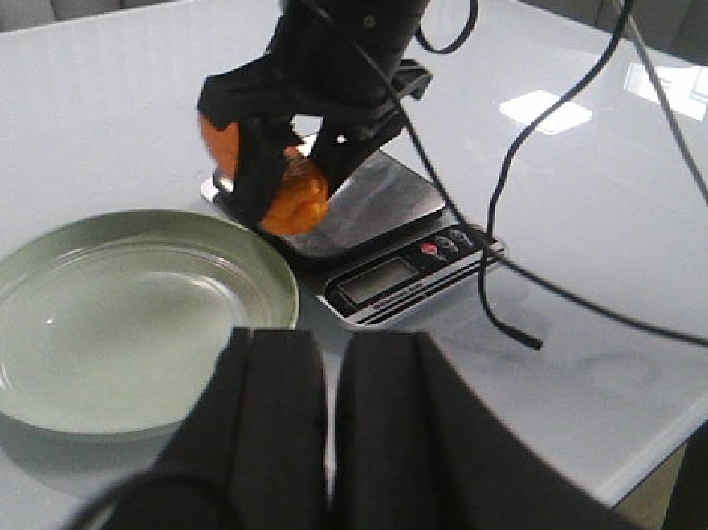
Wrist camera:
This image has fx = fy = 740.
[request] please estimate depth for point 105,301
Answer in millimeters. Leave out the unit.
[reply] 475
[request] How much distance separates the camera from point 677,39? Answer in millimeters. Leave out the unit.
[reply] 1083
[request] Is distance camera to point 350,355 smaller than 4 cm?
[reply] no
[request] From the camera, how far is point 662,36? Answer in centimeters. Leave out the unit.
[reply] 109.7
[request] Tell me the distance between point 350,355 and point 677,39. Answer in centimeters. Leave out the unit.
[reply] 114.0
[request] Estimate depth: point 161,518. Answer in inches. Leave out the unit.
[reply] 2.7
